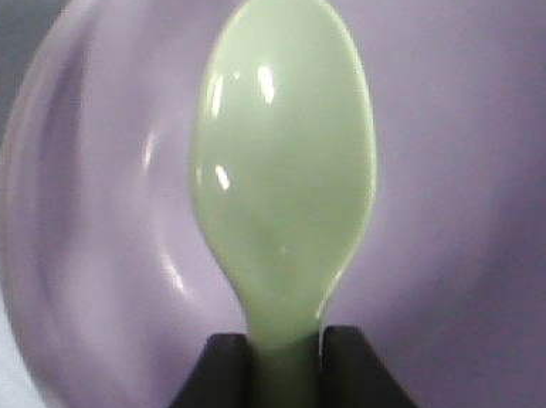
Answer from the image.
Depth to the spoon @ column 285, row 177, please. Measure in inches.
The spoon @ column 285, row 177 sits about 4.6 in away.
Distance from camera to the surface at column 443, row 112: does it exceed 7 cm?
yes
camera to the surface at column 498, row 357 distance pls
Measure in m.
Roughly 0.157 m.
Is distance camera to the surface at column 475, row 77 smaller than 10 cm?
no
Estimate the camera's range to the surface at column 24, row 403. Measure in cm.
The surface at column 24, row 403 sits about 17.1 cm away.
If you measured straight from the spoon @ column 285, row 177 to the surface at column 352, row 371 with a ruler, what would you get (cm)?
They're about 3.5 cm apart.
